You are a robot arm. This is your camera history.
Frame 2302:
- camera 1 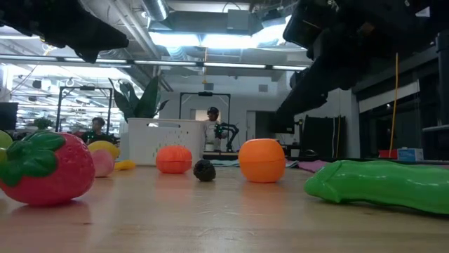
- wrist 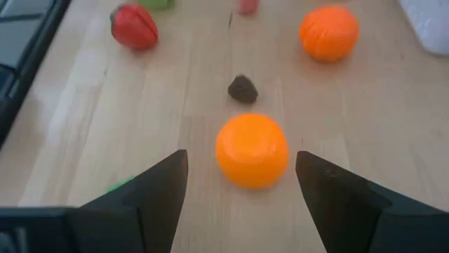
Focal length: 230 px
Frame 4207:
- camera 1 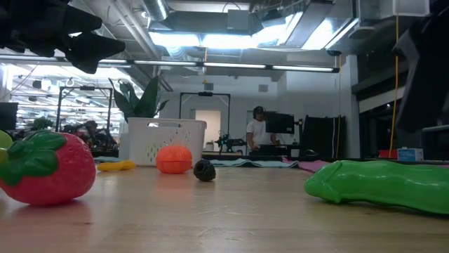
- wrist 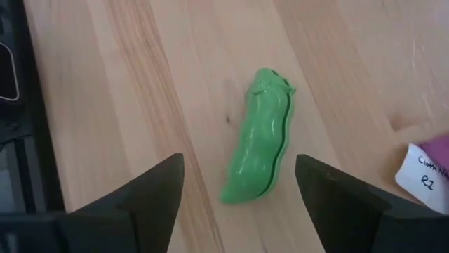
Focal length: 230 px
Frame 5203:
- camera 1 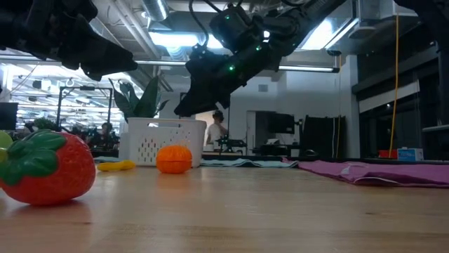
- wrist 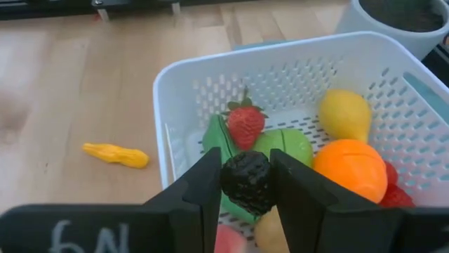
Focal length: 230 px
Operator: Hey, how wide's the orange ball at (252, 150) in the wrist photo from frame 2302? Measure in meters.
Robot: I'd say 0.050 m.
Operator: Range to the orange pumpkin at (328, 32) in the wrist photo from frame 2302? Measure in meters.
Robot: I'd estimate 0.196 m.
